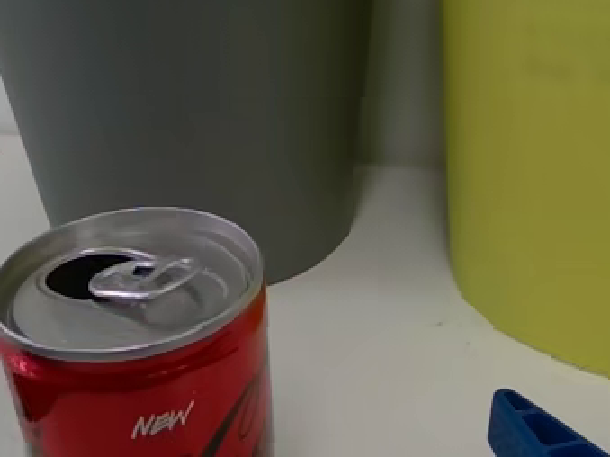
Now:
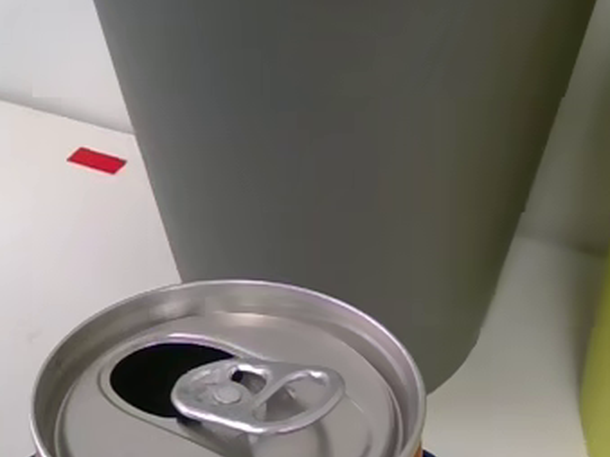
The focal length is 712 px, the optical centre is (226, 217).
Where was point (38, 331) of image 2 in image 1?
out of view
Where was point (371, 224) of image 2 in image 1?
[203, 15]
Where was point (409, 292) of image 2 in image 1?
[256, 115]
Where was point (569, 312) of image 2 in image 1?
[435, 209]
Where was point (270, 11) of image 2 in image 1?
out of view
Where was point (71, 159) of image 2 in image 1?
out of view
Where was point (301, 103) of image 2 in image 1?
out of view
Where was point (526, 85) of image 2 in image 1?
out of view
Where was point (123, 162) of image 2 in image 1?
out of view
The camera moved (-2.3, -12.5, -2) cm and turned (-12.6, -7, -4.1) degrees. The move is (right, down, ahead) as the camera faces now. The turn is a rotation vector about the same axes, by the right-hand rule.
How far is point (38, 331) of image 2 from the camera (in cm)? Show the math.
Same point in image 1: out of view, so can't triangulate
Estimated depth ≈ 39.2 cm
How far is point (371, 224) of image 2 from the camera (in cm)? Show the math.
Same point in image 1: (203, 15)
Lens distortion: small
With the camera's turn undone = (203, 15) rotated by (12.6, 7, 4.1) degrees = (314, -168)
Parallax in y = -168 - 224 = -392 px
Pixels from centre = -168 - 217 = -385 px
Depth = (focal length × move down - pixels from centre × move ahead) / parallax = (712 × (-12.5) - (-385) × (-2)) / (-392) = (-8900 - 770) / (-392) = -9670 / (-392) = 24.7 cm
